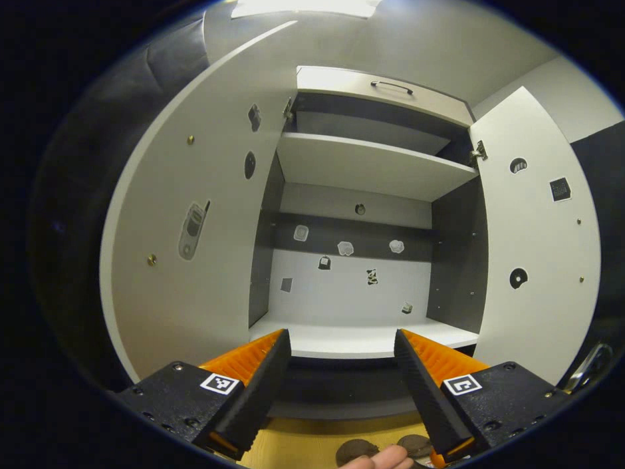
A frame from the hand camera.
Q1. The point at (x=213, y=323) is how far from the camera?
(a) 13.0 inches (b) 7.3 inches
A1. b

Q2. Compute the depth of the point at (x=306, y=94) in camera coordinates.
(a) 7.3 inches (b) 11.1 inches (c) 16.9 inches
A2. c

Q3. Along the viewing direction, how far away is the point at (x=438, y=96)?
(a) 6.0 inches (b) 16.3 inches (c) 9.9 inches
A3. b

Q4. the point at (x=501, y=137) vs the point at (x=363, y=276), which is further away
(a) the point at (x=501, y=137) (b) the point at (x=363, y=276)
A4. b

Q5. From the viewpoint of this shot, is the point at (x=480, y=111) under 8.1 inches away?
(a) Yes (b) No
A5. b

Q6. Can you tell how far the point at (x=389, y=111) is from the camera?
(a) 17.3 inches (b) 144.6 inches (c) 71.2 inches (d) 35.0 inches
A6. a

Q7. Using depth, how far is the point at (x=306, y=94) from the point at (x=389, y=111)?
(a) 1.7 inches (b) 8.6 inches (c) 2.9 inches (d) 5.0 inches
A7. b

